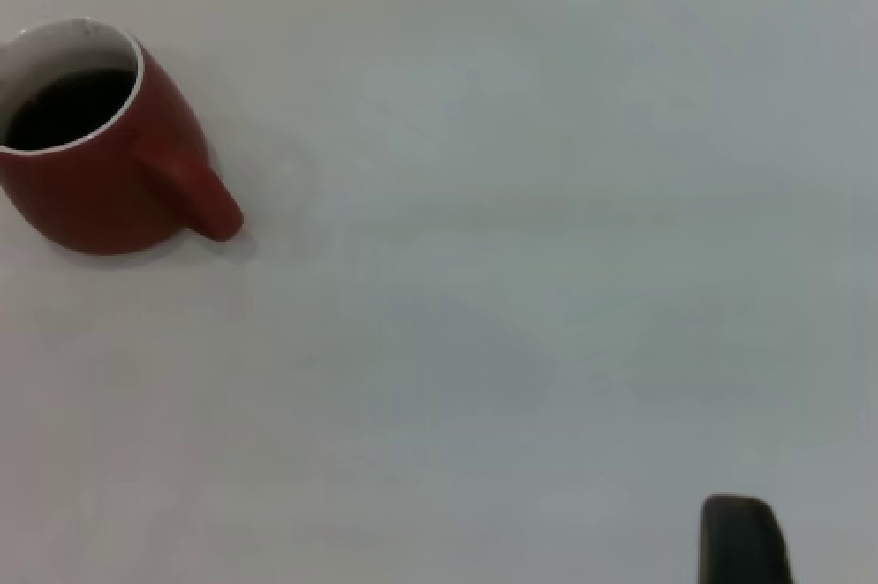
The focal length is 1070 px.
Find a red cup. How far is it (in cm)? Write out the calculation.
Position in the image: (99, 143)
Edges: (98, 23), (128, 252)
Apparent span = sqrt((128 - 98)**2 + (252 - 23)**2) = 231 px
Real span ~ 11.4 cm
Distance = focal length * real span / apparent span = 1070 * 11.4 / 231 = 52.8 cm
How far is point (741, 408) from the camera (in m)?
0.52
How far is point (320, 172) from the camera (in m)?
0.58
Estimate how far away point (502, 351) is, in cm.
52.9
